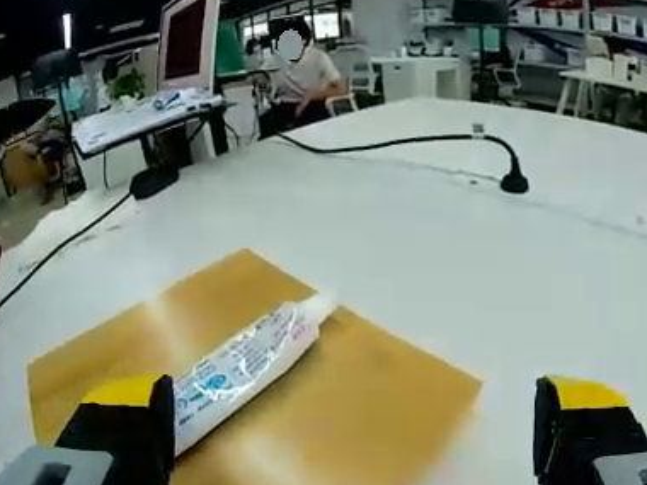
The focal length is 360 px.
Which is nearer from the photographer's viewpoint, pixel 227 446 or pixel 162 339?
pixel 227 446

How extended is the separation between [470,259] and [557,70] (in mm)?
4976

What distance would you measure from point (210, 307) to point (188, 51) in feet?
1.95

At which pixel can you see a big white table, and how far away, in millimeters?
(634, 271), 229 millimeters

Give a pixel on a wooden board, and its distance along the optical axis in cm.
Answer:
(310,424), 15.3 cm

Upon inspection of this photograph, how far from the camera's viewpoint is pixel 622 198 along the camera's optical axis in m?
0.34

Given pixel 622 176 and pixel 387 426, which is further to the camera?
pixel 622 176

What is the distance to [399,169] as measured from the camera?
498 millimetres

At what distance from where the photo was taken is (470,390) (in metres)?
0.15

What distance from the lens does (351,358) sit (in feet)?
0.61

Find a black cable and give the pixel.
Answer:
[395,142]

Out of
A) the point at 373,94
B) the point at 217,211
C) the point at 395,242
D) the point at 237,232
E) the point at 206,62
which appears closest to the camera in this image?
the point at 395,242

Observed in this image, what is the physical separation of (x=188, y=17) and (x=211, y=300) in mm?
639

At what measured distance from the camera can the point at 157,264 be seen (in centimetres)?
35.1

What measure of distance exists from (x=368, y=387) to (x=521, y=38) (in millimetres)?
5292

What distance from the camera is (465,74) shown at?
349.5 cm

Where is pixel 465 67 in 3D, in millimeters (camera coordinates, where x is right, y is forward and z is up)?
(1579, 3485, 1976)

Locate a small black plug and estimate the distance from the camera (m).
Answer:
[511,181], 0.389 m

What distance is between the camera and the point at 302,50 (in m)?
2.17

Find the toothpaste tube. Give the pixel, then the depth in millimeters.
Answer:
(242, 359), 171 millimeters

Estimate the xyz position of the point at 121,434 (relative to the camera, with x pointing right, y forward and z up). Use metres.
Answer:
(-0.054, 0.074, -0.051)

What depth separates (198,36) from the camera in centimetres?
57.0
